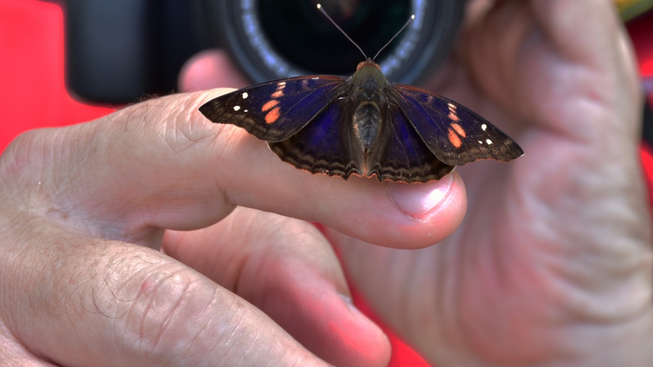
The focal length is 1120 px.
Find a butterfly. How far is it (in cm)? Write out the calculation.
Position in the image: (362, 127)
Edges: (202, 106), (522, 151)
Apparent span = √((522 - 202)² + (151 - 106)²) = 323 px
True span ≈ 6.0 cm
Depth = focal length · true span / apparent span = 1120 · 6.0 / 323 = 20.8 cm
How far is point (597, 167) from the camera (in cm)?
29.1
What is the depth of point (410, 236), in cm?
20.1
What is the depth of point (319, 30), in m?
0.280
